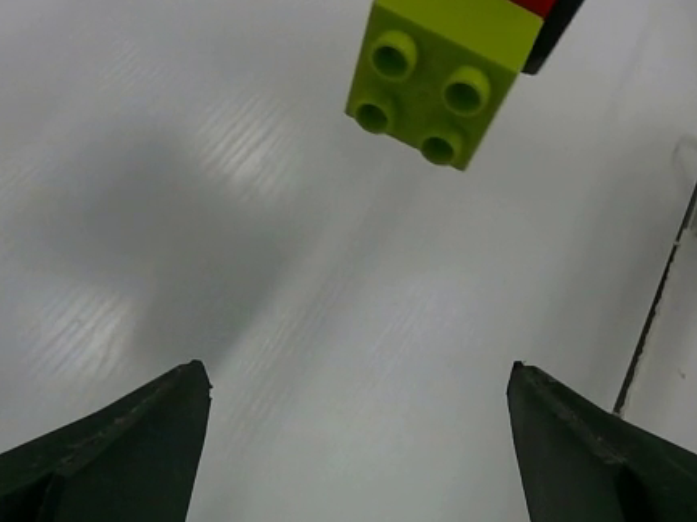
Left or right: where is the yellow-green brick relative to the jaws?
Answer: right
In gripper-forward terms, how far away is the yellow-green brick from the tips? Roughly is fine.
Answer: about 34 mm
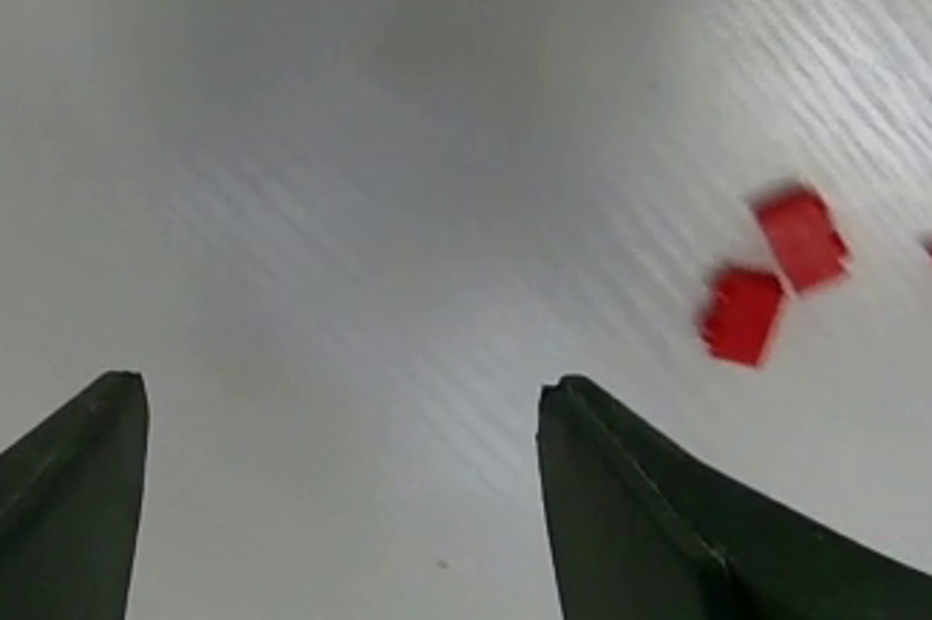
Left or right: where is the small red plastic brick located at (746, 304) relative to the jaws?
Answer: right
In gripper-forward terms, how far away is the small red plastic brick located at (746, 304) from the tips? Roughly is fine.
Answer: about 40 mm
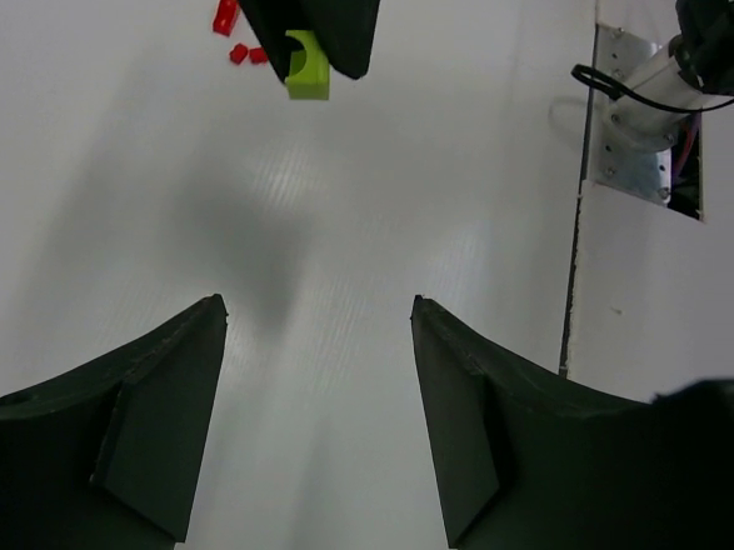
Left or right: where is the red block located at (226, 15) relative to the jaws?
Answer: left
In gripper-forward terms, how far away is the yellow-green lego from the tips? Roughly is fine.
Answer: about 50 mm
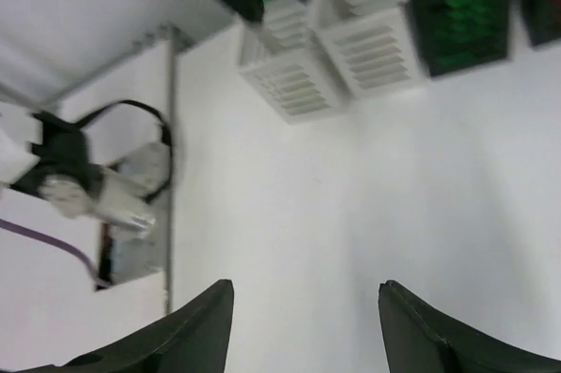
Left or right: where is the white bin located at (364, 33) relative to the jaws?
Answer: right
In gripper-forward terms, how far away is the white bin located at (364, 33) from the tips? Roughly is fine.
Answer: about 261 mm
